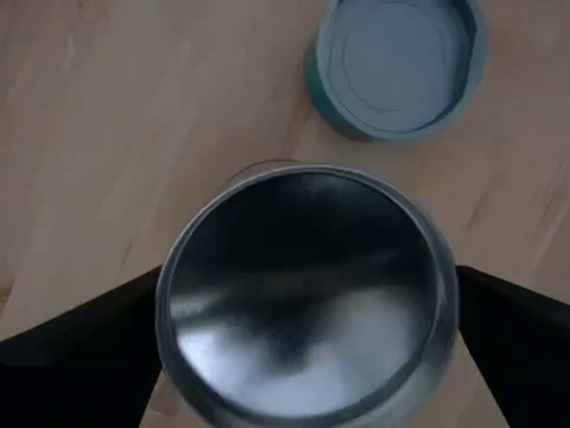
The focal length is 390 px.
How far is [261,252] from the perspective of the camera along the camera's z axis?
0.094 m

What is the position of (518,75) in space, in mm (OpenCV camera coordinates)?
(109, -65, 178)

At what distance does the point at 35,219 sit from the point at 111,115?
0.057 m

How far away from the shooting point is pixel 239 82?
168 mm

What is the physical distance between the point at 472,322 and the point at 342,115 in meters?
0.084

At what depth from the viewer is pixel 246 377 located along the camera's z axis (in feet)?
0.300

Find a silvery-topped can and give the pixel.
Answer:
[308, 299]

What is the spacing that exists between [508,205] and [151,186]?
0.170m

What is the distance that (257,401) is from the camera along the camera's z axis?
0.091m

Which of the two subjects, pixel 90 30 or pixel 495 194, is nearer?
pixel 90 30

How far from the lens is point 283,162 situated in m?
0.174

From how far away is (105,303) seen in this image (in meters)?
0.076

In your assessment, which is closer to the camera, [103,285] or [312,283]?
[312,283]

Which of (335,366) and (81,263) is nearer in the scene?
(335,366)

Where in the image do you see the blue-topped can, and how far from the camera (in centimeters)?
(400, 65), 14.7 centimeters

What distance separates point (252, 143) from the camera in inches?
6.78

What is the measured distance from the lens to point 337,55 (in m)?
0.142

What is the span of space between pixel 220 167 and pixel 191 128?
0.81 inches

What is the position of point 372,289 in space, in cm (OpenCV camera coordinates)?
(2.2, 1.9, 9.5)
